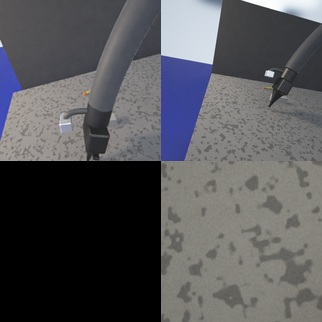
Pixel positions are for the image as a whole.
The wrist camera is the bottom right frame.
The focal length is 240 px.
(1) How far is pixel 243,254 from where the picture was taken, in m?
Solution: 0.13m
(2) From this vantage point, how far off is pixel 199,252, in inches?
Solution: 6in
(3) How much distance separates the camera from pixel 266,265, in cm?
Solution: 13cm
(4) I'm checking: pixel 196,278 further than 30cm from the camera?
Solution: nope
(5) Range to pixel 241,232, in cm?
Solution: 14cm
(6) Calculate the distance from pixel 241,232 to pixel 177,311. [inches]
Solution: 2in
